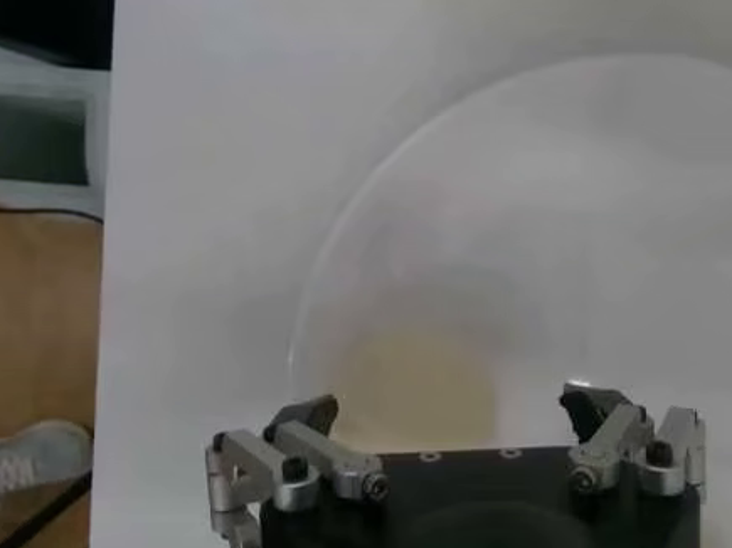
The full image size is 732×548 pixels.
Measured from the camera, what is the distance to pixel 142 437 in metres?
0.289

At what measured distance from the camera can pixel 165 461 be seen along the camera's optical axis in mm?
288

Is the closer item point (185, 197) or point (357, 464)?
point (357, 464)

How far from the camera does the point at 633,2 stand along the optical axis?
25.6 cm

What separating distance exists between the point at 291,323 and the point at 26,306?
98.6 centimetres

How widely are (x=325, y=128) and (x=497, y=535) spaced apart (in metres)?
0.205

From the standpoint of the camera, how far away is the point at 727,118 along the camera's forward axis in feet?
0.792

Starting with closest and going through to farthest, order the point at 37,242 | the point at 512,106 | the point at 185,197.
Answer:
the point at 512,106 → the point at 185,197 → the point at 37,242

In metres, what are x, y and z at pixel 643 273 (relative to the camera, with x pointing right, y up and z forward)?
(0.134, 0.000, 0.255)

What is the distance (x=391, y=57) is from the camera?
0.270m

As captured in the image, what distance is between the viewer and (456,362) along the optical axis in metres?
0.268

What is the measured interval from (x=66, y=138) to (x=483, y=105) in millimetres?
736

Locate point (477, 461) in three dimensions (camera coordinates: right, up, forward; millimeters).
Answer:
(32, -54, 157)

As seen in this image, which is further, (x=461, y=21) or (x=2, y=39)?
(x=2, y=39)

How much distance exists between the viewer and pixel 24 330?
1076 millimetres

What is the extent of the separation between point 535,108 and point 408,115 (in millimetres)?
61

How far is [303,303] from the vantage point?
27.0 cm

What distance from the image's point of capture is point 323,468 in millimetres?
157

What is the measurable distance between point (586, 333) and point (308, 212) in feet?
0.485

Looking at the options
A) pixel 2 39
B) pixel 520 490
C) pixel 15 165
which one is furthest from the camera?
pixel 15 165

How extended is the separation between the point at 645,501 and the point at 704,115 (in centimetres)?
18.9

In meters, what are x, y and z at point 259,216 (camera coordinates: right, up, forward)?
(-0.051, 0.029, 0.279)

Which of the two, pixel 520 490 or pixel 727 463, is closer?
pixel 520 490
